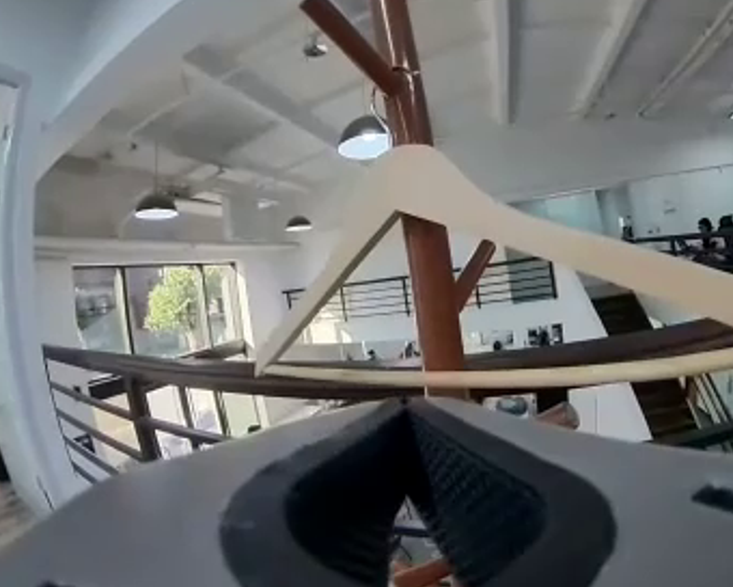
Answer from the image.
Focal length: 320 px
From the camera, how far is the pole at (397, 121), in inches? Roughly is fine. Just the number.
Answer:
8
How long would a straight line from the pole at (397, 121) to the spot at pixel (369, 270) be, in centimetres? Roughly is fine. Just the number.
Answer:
656
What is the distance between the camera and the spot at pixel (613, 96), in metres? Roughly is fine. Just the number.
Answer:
3.97
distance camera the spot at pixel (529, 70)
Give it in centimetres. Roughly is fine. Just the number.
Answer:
362
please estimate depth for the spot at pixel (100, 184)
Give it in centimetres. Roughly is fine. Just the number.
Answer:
387
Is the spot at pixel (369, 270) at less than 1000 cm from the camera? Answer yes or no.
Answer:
Yes.
